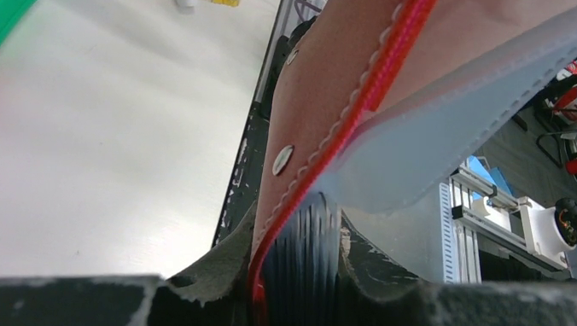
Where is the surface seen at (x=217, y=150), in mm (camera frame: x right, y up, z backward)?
(-105, 18, -548)

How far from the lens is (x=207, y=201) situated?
50.9 cm

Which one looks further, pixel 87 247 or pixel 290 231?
pixel 87 247

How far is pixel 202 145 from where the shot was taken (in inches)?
21.19

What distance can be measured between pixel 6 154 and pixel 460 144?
0.47m

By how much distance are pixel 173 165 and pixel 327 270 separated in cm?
45.3

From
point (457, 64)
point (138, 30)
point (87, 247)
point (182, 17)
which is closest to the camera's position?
point (457, 64)

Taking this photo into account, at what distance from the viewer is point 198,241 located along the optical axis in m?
0.48

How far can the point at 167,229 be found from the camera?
46.7 cm

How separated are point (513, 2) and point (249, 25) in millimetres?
670

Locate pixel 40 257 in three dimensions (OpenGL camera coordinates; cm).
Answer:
(-25.6, -9.7, -38.7)

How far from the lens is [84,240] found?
0.41 meters

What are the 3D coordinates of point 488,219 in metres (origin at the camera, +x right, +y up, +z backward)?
(0.467, -0.132, -0.841)

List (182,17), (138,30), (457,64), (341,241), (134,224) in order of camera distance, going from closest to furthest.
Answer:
1. (457,64)
2. (341,241)
3. (134,224)
4. (138,30)
5. (182,17)

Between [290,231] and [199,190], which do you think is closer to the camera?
[290,231]

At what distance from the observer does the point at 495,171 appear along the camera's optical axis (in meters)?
2.38

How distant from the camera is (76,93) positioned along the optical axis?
469 millimetres

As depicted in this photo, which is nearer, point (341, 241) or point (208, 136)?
point (341, 241)

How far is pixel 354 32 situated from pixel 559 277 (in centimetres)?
118.8

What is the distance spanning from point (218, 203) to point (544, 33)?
1.585 feet

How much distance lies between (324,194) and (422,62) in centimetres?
3.9

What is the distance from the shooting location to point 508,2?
0.06 metres

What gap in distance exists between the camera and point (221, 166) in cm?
54.2
